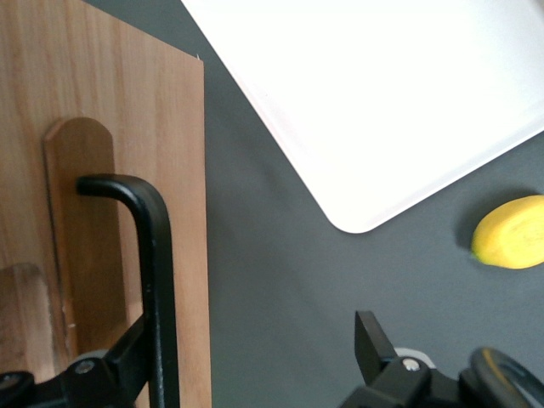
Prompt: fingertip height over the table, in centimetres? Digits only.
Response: 23.7

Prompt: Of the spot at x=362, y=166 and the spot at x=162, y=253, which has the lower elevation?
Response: spot at x=362, y=166

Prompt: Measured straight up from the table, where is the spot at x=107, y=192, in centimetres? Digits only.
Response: 27.2

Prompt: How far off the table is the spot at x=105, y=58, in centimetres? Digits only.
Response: 24.6

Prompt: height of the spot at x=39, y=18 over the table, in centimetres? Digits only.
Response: 27.4

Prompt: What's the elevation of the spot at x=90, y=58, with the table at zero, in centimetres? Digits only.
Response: 25.4

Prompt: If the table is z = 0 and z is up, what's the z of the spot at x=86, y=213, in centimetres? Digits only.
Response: 26.9

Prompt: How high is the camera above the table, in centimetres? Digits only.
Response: 37.0

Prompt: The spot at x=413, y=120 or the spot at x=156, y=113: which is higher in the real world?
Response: spot at x=156, y=113

